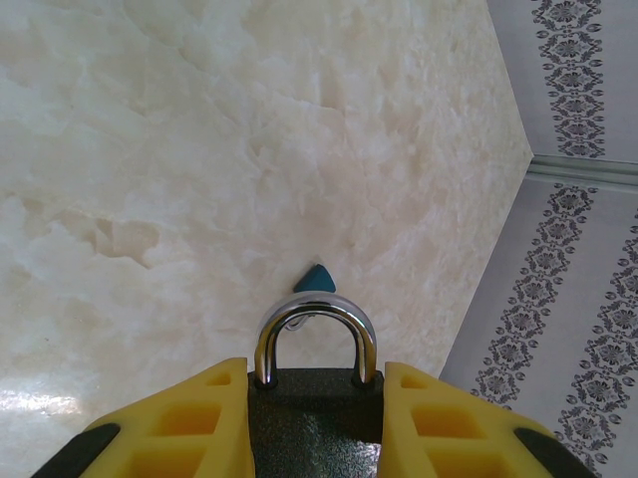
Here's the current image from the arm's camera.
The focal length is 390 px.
The z-distance from the camera to the counter at <150, 149> is 23.5 cm.
The steel shackle at <315, 324> has a depth from the camera of 39.0 cm.
Of the surface at <380, 430> and the surface at <344, 196>, the camera is farther from the surface at <344, 196>.
Out of the surface at <89, 276> and the padlock at <314, 423>, closest to the camera is the padlock at <314, 423>.
In camera coordinates, the surface at <409, 326> has a depth of 53.7 cm.
The range from the camera to the surface at <630, 352> is 59.0 cm.
